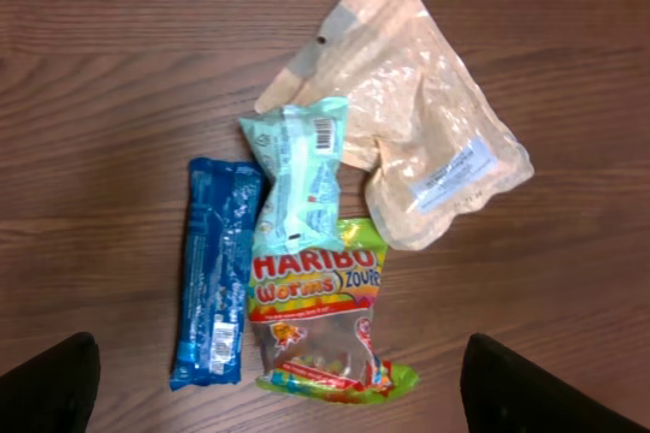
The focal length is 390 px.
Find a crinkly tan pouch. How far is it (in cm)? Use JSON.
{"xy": [430, 138], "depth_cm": 32.7}
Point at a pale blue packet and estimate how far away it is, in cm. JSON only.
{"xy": [295, 134], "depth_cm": 29.1}
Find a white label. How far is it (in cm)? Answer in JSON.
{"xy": [472, 162], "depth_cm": 32.3}
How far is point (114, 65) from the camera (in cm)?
30.6
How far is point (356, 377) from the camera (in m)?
0.31
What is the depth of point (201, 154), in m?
0.33
